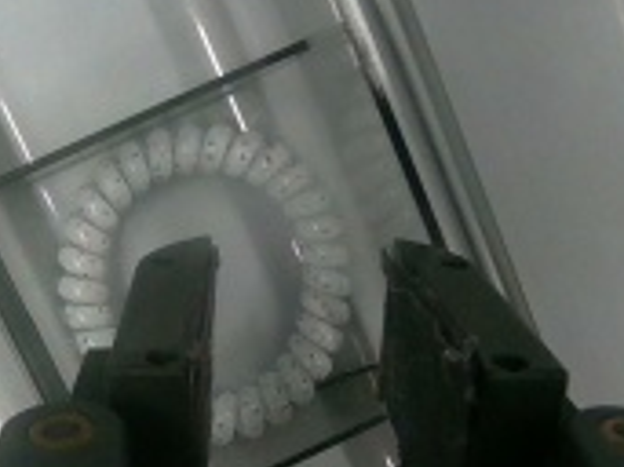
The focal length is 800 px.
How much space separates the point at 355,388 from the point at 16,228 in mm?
70

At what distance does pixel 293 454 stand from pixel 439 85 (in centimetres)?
7.5

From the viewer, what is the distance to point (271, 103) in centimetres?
14.3

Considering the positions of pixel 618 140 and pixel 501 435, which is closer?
pixel 501 435

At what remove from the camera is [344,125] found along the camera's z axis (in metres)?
0.15

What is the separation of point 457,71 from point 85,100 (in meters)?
0.07

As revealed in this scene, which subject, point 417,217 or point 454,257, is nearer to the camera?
point 454,257

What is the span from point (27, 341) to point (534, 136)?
10.2 cm

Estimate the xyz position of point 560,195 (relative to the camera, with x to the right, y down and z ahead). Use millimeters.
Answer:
(47, -7, 160)

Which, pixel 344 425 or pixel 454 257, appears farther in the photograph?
pixel 344 425

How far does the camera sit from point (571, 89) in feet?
0.52

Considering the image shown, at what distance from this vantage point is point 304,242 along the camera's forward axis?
0.14 m

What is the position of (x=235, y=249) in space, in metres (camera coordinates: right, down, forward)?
(-0.014, 0.003, 0.144)

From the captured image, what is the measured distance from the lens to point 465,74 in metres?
0.15

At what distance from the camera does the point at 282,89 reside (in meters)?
0.14

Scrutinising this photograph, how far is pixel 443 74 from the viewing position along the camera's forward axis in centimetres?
15.3

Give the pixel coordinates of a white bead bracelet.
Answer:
(111, 213)

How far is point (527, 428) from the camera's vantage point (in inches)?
3.02
